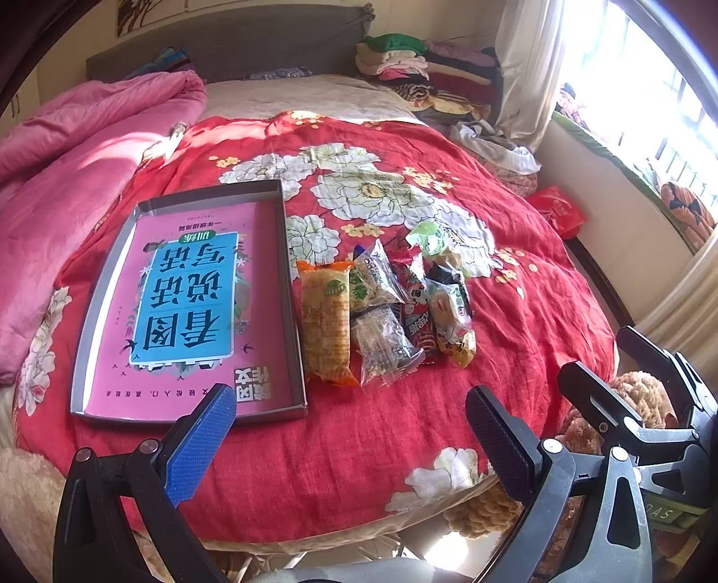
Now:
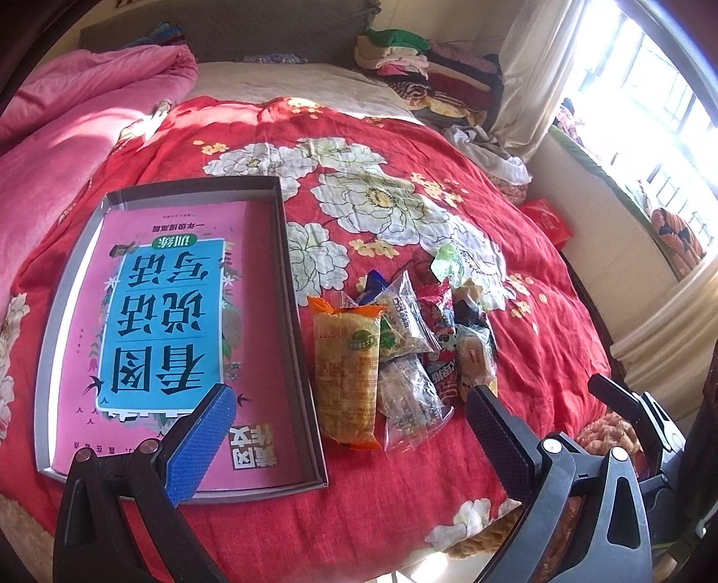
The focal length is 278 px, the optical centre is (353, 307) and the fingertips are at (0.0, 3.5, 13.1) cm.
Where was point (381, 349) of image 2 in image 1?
[354, 298]
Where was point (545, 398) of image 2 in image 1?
[532, 354]
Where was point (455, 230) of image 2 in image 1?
[439, 211]
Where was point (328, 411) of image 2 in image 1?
[312, 349]
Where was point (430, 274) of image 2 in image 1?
[405, 243]
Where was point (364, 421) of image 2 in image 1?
[340, 356]
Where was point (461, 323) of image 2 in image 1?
[431, 280]
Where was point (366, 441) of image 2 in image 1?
[345, 377]
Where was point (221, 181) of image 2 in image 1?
[233, 187]
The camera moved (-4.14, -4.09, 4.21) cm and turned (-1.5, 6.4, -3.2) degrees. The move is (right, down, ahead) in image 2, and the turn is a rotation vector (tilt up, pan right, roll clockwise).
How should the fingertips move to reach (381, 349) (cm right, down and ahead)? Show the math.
Same point in image 1: (354, 298)
Lens distortion: small
Corrected for the turn = (354, 298) rotated by (1.5, -6.4, 3.2) degrees = (324, 290)
Disparity in y = 290 - 349 = -59 px
Pixels from centre = 290 - 307 = -17 px
Depth = (focal length × move down - pixels from centre × move ahead) / disparity = (278 × (-4.09) - (-17) × 4.21) / (-59) = (-1137.02 - (-71.57)) / (-59) = -1065.45 / (-59) = 18.1 cm
Right of the camera = (x - centre x) × depth / focal length = (381 - 353) × 18.1 / 278 = 1.8 cm
Down from the camera = (y - centre y) × depth / focal length = (349 - 307) × 18.1 / 278 = 2.7 cm
Offset = (right, down, depth) - fingertips = (1.8, 2.7, 18.1) - (0.0, 3.5, 13.1) = (1.8, -0.8, 5.0) cm
Is that point where the fingertips would close? no
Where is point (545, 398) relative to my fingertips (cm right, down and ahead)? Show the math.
Same point in image 1: (532, 354)
Lens distortion: too large to triangulate
Depth ≈ 22.1 cm
Right of the camera ≈ 19.5 cm
Down from the camera ≈ 9.2 cm
Offset = (right, down, depth) - fingertips = (19.5, 9.2, 22.1) - (0.0, 3.5, 13.1) = (19.5, 5.7, 9.0) cm
Is that point where the fingertips would close? no
